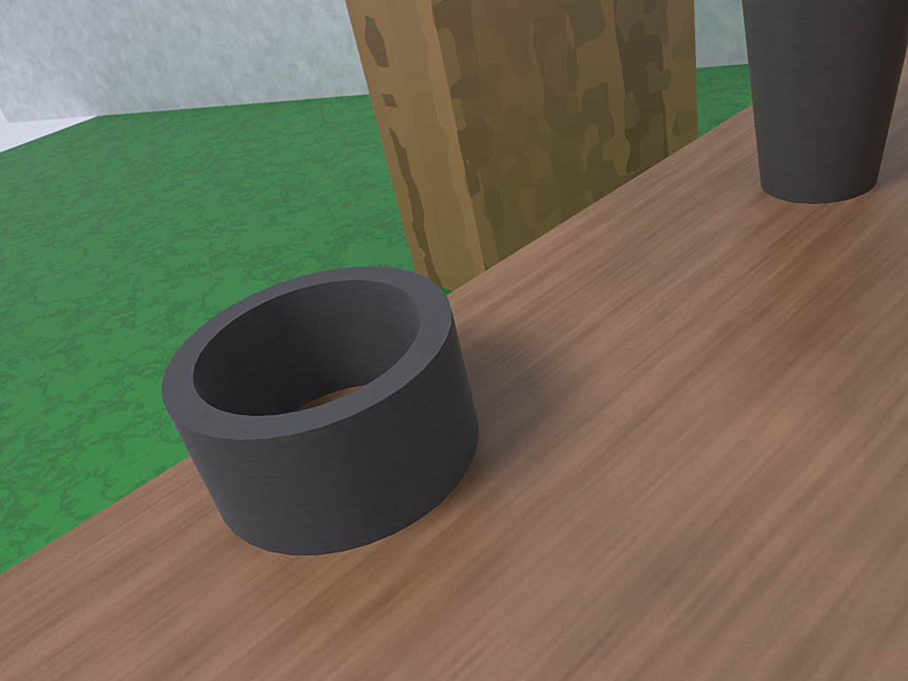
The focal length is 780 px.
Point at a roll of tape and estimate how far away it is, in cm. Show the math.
Position in the image: (340, 445)
Opposite edges: (197, 468), (461, 354)
Span in the image = √((461 − 197)² + (468 − 354)²) = 288 px
True span ≈ 8.8 cm
Distance from the camera = focal length × true span ÷ span in the image = 780 × 8.8 ÷ 288 = 23.8 cm
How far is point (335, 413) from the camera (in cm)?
21.8
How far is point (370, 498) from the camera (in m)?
0.23
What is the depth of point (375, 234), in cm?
218.7
